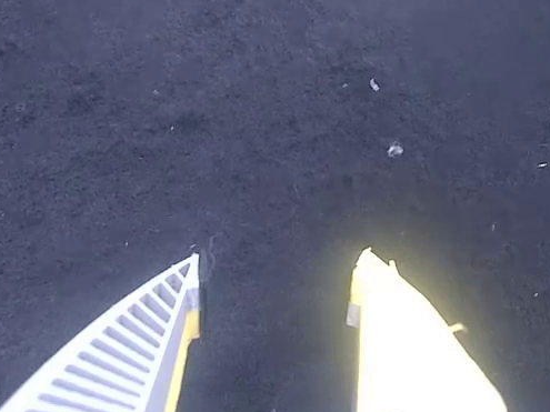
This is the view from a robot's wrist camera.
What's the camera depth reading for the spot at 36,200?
19.5 centimeters
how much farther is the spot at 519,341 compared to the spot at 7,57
5.1 centimeters
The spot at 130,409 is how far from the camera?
8.1 centimeters
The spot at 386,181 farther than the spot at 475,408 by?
17.8 centimeters
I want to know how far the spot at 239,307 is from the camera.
21.3 centimeters
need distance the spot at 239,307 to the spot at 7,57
14.3 centimeters
